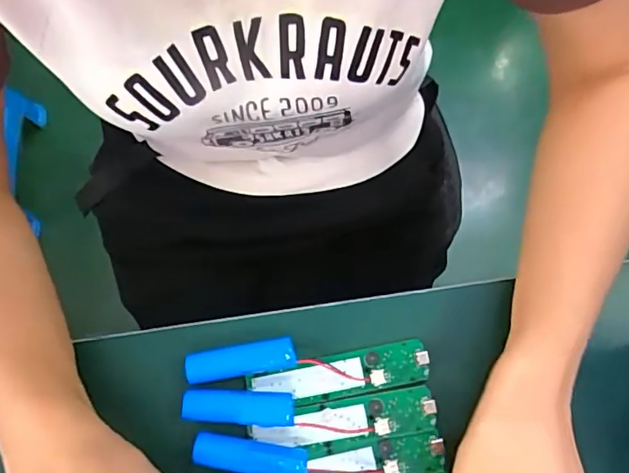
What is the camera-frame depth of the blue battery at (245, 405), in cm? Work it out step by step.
Opposite edges: (181, 405), (294, 411)
True size parallel to the image plane ≈ 6.9 cm
Size in pixels = √((294 − 181)² + (411 − 405)²) = 113 px
Focal length ≈ 530 px
Distance from the camera = focal length × true size ÷ size in pixels = 530 × 6.9 ÷ 113 = 32.4 cm
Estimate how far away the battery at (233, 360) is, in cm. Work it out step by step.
Opposite edges: (184, 370), (295, 351)
True size parallel to the image plane ≈ 7.1 cm
Size in pixels = √((295 − 184)² + (370 − 351)²) = 113 px
Distance from the camera = focal length × true size ÷ size in pixels = 530 × 7.1 ÷ 113 = 33.3 cm
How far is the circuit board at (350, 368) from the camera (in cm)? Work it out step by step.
Opposite edges: (248, 389), (429, 355)
True size parallel to the image plane ≈ 11.7 cm
Size in pixels = √((429 − 248)² + (389 − 355)²) = 184 px
Distance from the camera = focal length × true size ÷ size in pixels = 530 × 11.7 ÷ 184 = 33.7 cm
